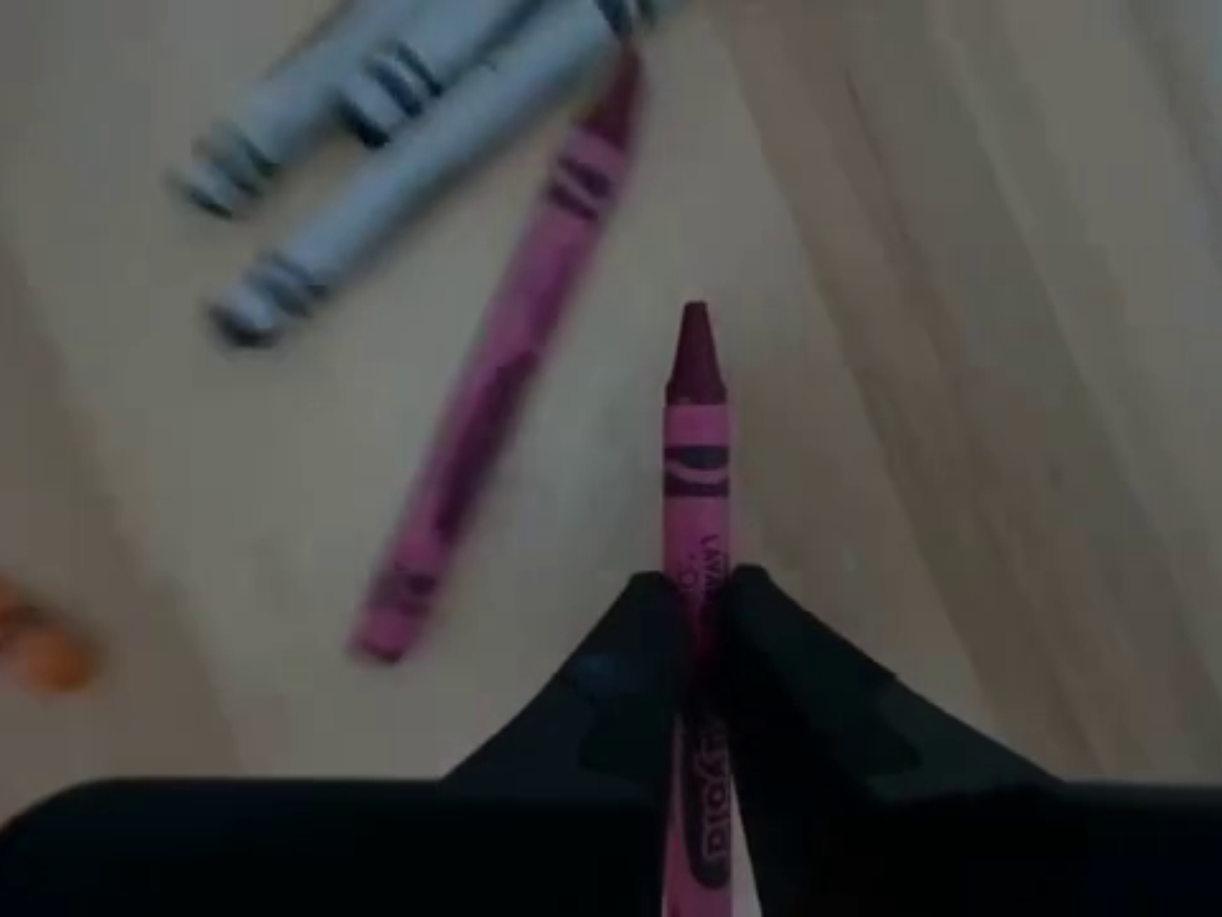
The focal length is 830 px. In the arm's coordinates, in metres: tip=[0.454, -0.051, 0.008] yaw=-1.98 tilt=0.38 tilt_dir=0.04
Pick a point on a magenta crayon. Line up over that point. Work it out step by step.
Magenta crayon: pixel (691, 447)
Spot straight below the gripper: (694, 589)
Error right in the image ≈ 0.001 m
Error up in the image ≈ 0.021 m
Image right, in the arm's axes = (cos(yaw), sin(yaw)) = (cos(-1.98), sin(-1.98)) = (-0.398, -0.917)
Image up, in the arm's axes = (-sin(yaw), cos(yaw)) = (0.917, -0.398)
Move = error right × image right + error up × image up = 0.001 × (-0.398, -0.917) + 0.021 × (0.917, -0.398) = (0.019, -0.009) m
New position = tip + move = (0.454, -0.051) + (0.019, -0.009) = (0.473, -0.060) m
Distance to move = √(0.019² + (-0.009)²) = 0.021 m
Lined up to begin with (within 0.02 m)? 0.021 ≥ 0.02, so no
